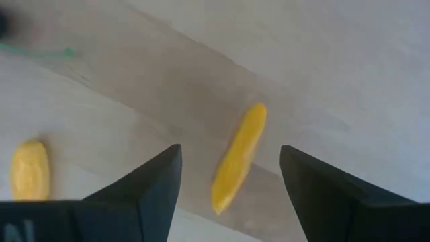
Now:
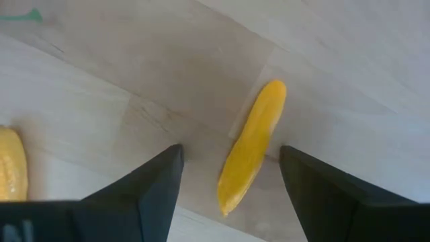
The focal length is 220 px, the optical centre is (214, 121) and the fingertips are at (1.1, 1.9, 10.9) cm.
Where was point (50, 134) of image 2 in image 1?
[70, 145]
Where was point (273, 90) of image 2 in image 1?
[257, 112]
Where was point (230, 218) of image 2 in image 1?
[222, 217]
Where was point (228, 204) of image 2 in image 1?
[220, 205]
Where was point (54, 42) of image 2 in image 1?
[81, 72]
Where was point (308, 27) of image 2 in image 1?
[282, 63]
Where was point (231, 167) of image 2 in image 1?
[223, 174]
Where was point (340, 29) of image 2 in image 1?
[307, 64]
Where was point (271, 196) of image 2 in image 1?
[256, 198]
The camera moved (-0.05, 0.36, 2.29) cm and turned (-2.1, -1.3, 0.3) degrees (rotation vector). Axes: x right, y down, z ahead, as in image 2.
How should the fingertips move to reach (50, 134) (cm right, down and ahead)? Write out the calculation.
In image 1: (70, 145)
Lens distortion: small
Corrected for the turn = (70, 145) rotated by (2.1, 1.3, -0.3) degrees = (78, 137)
Shift in x = 78 - 50 = 28 px
Pixels from centre = 78 - 214 = -136 px
Depth = (focal length × move right - pixels from centre × move ahead) / shift = (220 × (-0.05) - (-136) × 2.29) / 28 = (-11 - (-311.44)) / 28 = 300.44 / 28 = 10.7 cm
Right of the camera = (x - centre x) × depth / focal length = (50 - 214) × 10.7 / 220 = -8.0 cm
Down from the camera = (y - centre y) × depth / focal length = (134 - 121) × 10.7 / 220 = 0.6 cm
From the fingertips = (right, down, depth) - fingertips = (-8.0, 0.6, 10.7) - (1.1, 1.9, 10.9) = (-9.1, -1.3, -0.2) cm
Would closing now pinch that exact spot? no
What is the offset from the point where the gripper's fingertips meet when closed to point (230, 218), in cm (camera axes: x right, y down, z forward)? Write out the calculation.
In image 1: (222, 217)
Lens distortion: small
Corrected for the turn = (222, 217) rotated by (2.1, 1.3, -0.3) degrees = (227, 208)
Shift in y = 208 - 218 = -10 px
Pixels from centre = 208 - 121 = 87 px
Depth = (focal length × move down - pixels from centre × move ahead) / shift = (220 × 0.36 - 87 × 2.29) / (-10) = (79.2 - 199.23) / (-10) = -120.03 / (-10) = 12.0 cm
Right of the camera = (x - centre x) × depth / focal length = (230 - 214) × 12.0 / 220 = 0.9 cm
Down from the camera = (y - centre y) × depth / focal length = (218 - 121) × 12.0 / 220 = 5.3 cm
From the fingertips = (right, down, depth) - fingertips = (0.9, 5.3, 12.0) - (1.1, 1.9, 10.9) = (-0.2, 3.4, 1.1) cm
Would closing now pinch that exact spot? no
